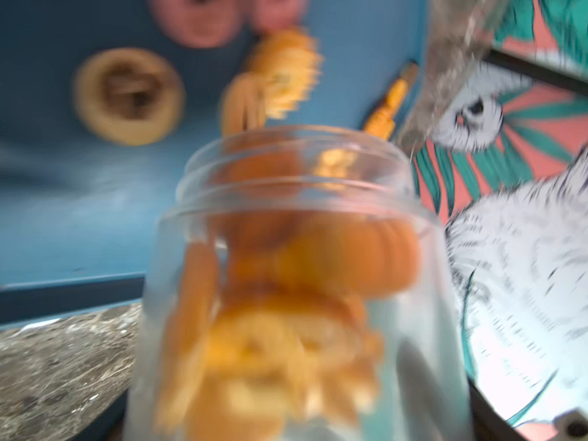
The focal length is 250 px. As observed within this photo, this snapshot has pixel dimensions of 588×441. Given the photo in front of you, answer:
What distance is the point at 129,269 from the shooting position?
0.449ft

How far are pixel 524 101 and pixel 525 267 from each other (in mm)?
385

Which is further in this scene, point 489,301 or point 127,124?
point 489,301

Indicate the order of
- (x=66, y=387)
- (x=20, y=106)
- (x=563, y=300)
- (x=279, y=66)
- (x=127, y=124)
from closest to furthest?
(x=20, y=106)
(x=127, y=124)
(x=279, y=66)
(x=66, y=387)
(x=563, y=300)

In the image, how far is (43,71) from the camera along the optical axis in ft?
0.228

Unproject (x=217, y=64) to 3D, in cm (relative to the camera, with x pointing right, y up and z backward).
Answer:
(-3.3, 6.3, -10.5)

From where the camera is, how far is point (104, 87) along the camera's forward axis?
3.16 inches

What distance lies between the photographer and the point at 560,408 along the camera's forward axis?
0.545m

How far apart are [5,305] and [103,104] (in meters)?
0.082

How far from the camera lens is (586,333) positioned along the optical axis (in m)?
0.535

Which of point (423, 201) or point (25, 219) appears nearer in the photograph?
point (25, 219)

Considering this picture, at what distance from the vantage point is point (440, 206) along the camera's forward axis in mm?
669

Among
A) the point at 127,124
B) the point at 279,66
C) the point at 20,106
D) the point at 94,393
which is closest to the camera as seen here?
the point at 20,106

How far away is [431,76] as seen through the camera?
361 millimetres

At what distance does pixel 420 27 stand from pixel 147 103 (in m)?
0.247

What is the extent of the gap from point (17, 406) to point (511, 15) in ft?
2.920

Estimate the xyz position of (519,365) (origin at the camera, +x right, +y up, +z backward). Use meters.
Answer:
(0.522, -0.313, -0.578)

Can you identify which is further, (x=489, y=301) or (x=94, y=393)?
(x=489, y=301)

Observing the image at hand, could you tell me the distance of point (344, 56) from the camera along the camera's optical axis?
0.546 ft

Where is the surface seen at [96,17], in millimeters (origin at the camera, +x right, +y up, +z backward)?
(-58, 56, -71)

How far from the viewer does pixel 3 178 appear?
76 millimetres

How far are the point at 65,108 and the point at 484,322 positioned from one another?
0.805 meters
